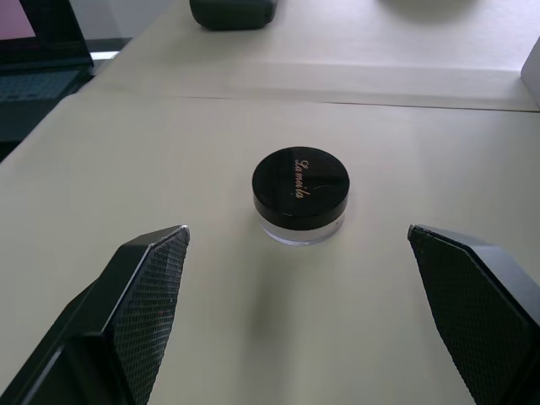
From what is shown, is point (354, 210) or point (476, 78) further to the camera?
point (476, 78)

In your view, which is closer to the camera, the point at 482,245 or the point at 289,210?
the point at 482,245

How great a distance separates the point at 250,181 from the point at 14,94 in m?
0.607

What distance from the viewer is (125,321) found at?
6.0cm

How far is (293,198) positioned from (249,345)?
7.3 centimetres

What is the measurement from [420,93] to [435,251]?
8.87 inches

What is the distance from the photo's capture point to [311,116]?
0.261m

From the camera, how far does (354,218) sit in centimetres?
19.1

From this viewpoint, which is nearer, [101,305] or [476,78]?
[101,305]

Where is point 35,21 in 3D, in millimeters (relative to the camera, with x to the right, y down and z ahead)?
(-431, -333, 603)

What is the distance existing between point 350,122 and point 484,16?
248mm

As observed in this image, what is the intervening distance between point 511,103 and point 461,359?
253 mm

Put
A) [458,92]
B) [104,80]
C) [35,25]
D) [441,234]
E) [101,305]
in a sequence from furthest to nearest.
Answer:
[35,25], [104,80], [458,92], [441,234], [101,305]

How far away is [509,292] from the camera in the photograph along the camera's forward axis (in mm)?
61

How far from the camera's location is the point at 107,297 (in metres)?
0.061

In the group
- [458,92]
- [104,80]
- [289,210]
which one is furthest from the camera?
[104,80]

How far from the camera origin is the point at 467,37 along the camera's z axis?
1.077ft

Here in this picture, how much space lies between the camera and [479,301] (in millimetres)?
68

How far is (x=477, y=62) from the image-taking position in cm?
29.6

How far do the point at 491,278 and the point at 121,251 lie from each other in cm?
7.8

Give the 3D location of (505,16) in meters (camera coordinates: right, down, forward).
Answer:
(0.255, -0.200, 0.352)

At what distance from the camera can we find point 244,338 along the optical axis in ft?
0.481

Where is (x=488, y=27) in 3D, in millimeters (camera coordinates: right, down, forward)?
(228, -181, 339)
